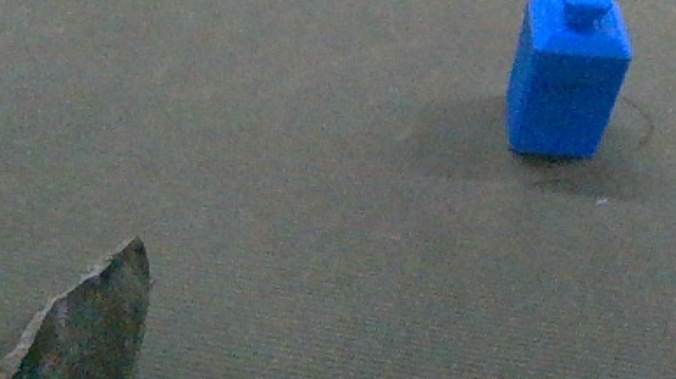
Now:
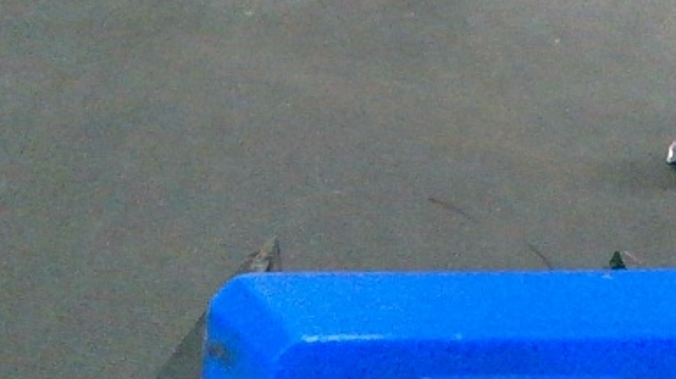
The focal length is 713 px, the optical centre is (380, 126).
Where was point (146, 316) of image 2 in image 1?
[221, 154]
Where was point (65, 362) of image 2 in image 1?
[139, 194]
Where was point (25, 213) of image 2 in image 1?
[86, 56]
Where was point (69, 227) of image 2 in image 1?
[133, 70]
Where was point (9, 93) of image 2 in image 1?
out of view
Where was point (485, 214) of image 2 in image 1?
hidden
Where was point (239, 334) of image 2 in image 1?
on the gripper
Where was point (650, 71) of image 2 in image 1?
out of view
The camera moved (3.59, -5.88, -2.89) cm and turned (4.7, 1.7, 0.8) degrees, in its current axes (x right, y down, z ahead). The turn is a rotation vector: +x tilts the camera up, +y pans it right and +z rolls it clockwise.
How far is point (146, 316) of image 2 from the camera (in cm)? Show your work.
Same point in image 1: (221, 154)
Lens distortion: small
With the camera's turn undone = (221, 154) rotated by (-4.7, -1.7, -0.8) degrees = (198, 216)
Parallax in y = 216 - 316 = -100 px
Pixels from centre = 216 - 126 = 90 px
Depth = (focal length * move down - pixels from centre * move ahead) / parallax = (713 * (-5.88) - 90 * (-2.89)) / (-100) = (-4192.44 - (-260.1)) / (-100) = -3932.34 / (-100) = 39.3 cm
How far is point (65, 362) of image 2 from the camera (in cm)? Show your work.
Same point in image 1: (139, 194)
Lens distortion: small
With the camera's turn undone = (139, 194) rotated by (-4.7, -1.7, -0.8) degrees = (114, 258)
Parallax in y = 258 - 362 = -104 px
Pixels from centre = 258 - 126 = 132 px
Depth = (focal length * move down - pixels from centre * move ahead) / parallax = (713 * (-5.88) - 132 * (-2.89)) / (-104) = (-4192.44 - (-381.48)) / (-104) = -3810.96 / (-104) = 36.6 cm
